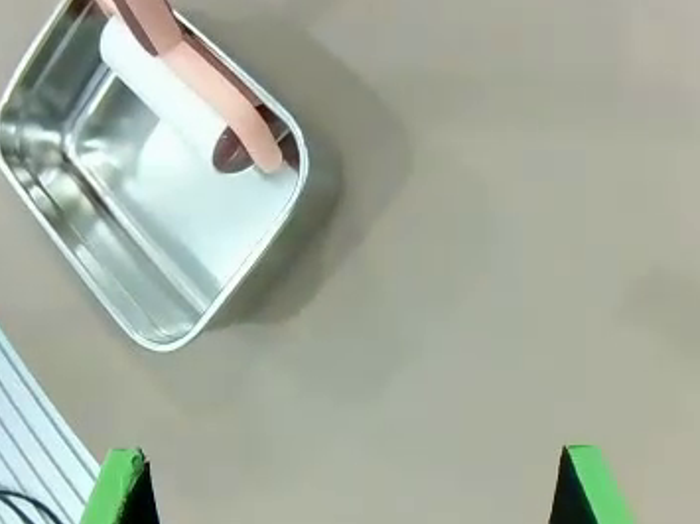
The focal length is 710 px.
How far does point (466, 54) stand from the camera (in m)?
0.32

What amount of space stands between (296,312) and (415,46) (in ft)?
0.47

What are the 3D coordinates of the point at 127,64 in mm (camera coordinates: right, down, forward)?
(-113, -101, 343)

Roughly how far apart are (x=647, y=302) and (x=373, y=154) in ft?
0.47

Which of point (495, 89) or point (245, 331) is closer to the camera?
point (495, 89)

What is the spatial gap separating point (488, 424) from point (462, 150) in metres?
0.12

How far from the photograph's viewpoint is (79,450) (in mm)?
603

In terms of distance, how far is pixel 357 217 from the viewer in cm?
34.1

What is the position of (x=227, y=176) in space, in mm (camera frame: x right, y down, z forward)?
(-64, -45, 368)

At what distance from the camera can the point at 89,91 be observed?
0.40 metres

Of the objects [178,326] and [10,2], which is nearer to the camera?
[178,326]

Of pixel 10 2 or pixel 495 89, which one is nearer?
pixel 495 89

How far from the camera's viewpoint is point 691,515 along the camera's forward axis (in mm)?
277

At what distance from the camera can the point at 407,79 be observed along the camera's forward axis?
1.091ft

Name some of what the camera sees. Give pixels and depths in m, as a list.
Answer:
- table [683,99]: 0.282 m
- pan [150,207]: 0.388 m

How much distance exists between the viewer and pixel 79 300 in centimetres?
41.2

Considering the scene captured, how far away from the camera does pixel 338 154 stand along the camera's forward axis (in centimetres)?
34.6
